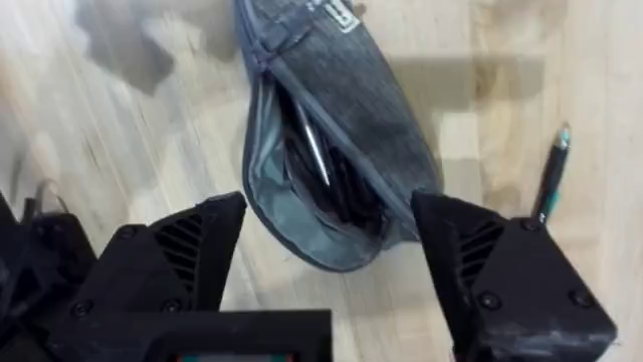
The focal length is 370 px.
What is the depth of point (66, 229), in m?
0.358
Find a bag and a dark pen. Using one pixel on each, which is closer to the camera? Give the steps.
Bag: at (329, 100), depth ≈ 20.8 cm
Dark pen: at (555, 167), depth ≈ 28.5 cm
Compare the depths: 20.8 < 28.5
Answer: bag
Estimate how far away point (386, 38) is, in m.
0.274
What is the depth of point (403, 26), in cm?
27.0
